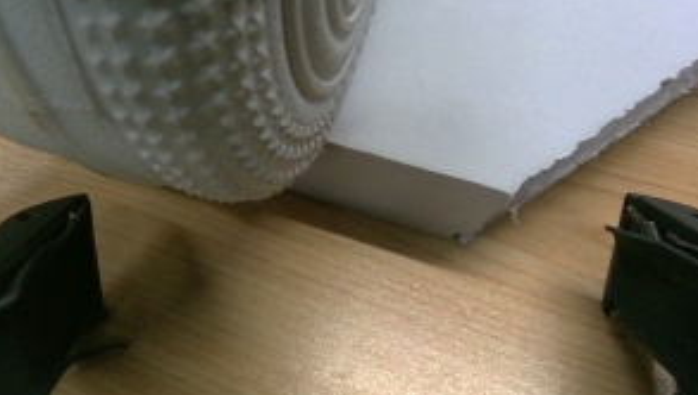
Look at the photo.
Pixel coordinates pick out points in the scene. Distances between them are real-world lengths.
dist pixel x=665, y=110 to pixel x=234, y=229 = 11 cm
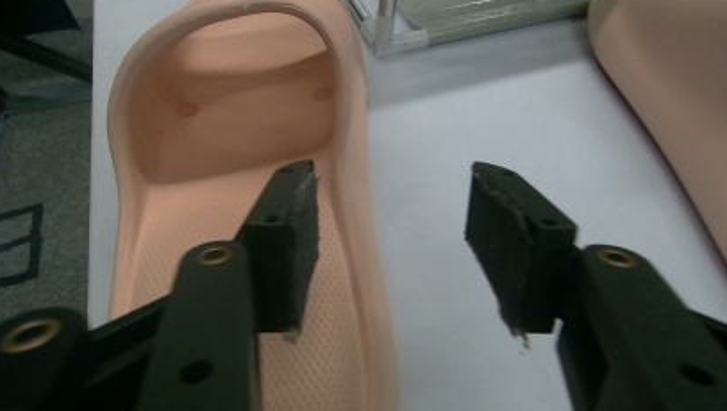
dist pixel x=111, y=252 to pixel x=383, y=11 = 18 cm
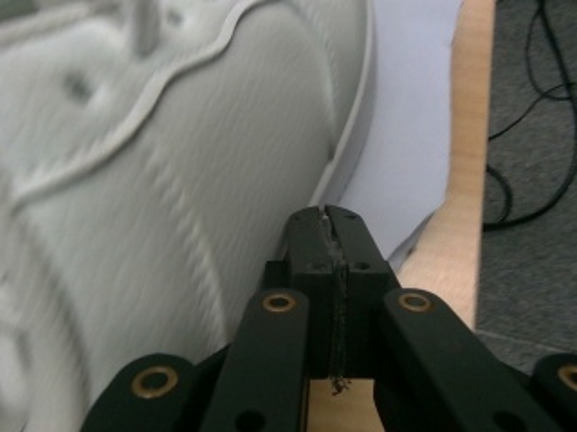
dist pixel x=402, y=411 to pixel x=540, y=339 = 89 cm
